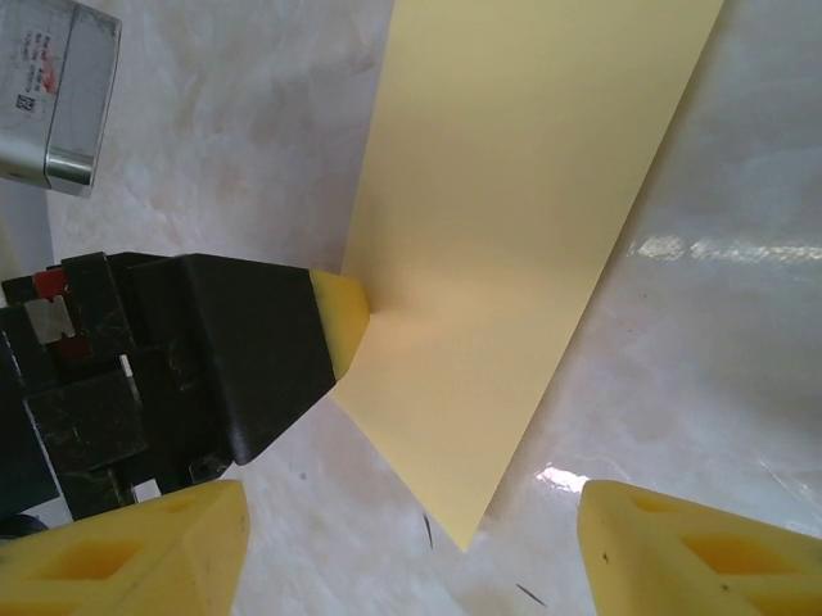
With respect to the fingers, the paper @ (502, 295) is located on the right.
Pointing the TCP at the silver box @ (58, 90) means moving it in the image up.
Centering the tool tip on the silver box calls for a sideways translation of 3.1 in left.
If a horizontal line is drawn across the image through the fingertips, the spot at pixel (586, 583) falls below it.
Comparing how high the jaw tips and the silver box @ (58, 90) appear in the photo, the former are lower.
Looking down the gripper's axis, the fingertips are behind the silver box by 2.0 in.
